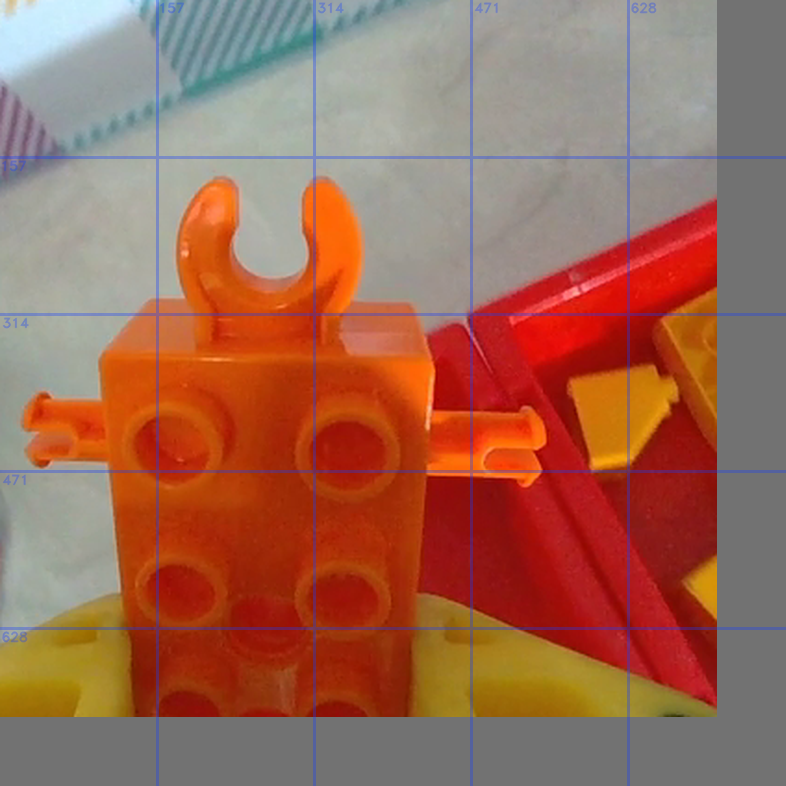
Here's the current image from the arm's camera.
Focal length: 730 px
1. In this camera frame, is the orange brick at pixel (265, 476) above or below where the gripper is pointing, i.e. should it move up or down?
up
